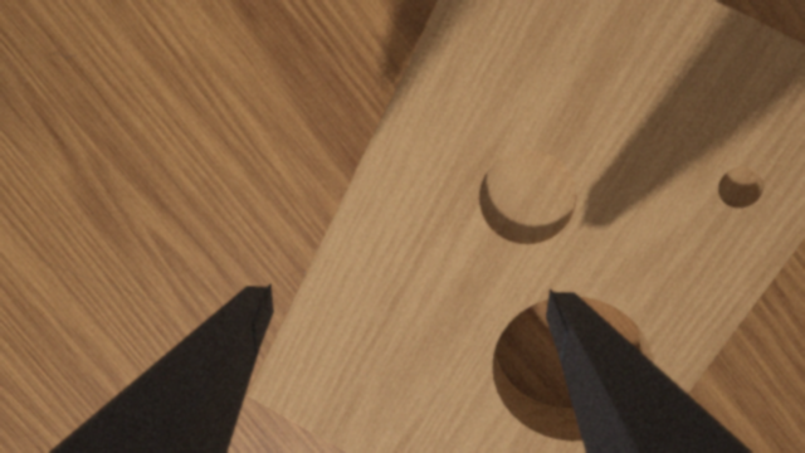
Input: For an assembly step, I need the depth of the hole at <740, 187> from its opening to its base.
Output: 0.5cm
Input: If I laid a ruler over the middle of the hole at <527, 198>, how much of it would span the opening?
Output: 2.7cm
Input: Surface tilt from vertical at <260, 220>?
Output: 90 deg
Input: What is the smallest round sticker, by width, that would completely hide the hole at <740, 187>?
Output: 1.1cm
